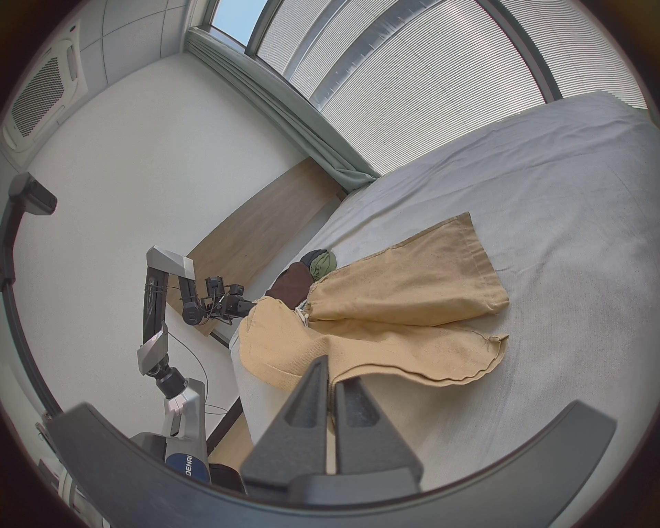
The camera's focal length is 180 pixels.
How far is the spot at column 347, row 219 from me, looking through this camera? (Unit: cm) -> 92.6
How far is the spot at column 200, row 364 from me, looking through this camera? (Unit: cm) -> 85.0
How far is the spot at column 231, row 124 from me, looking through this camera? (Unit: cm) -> 103.3
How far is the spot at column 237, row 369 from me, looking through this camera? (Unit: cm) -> 56.1
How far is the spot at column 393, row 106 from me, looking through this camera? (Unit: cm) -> 84.6
